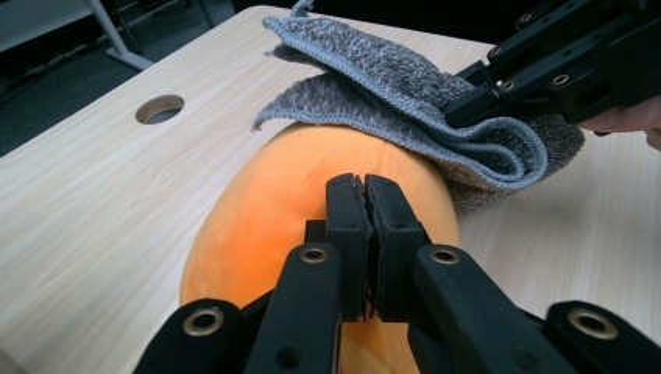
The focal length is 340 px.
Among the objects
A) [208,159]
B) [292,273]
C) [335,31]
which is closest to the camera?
[292,273]

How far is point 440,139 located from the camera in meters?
0.157

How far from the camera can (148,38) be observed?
76.64 inches

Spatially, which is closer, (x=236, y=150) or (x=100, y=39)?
(x=236, y=150)

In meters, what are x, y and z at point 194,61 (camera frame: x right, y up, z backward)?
(-0.162, 0.150, -0.404)

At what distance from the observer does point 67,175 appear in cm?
29.2

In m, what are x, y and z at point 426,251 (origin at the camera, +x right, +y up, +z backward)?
(0.021, -0.014, -0.074)

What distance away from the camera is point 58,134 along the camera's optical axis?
333 mm

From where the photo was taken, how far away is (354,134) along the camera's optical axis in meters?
0.146

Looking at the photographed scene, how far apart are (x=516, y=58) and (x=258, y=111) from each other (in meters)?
0.227

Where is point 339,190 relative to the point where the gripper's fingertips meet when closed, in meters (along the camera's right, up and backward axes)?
(-0.008, 0.005, 0.013)

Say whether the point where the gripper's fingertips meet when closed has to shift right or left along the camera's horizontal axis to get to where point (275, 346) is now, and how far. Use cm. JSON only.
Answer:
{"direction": "left", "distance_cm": 1.9}

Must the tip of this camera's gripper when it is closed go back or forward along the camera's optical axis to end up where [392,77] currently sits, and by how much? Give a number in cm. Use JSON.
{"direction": "forward", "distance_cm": 4.8}

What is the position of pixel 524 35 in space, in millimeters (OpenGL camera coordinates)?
(97, 75, -165)

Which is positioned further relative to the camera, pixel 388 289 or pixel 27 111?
pixel 27 111

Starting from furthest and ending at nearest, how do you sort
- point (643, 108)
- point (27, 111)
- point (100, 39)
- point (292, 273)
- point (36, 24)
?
1. point (100, 39)
2. point (36, 24)
3. point (27, 111)
4. point (643, 108)
5. point (292, 273)

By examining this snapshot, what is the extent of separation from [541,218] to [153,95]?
0.378 metres

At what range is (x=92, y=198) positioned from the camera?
0.271 metres

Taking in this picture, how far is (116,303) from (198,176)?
10.8 cm

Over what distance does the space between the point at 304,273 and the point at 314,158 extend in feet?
0.208

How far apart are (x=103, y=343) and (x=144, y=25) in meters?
2.404

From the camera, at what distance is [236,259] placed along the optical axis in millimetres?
98

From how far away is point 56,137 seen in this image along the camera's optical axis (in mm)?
331

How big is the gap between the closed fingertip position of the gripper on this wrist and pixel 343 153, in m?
0.026

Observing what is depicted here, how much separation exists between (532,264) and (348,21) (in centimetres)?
37.5

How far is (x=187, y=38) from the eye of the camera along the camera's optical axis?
74.64 inches
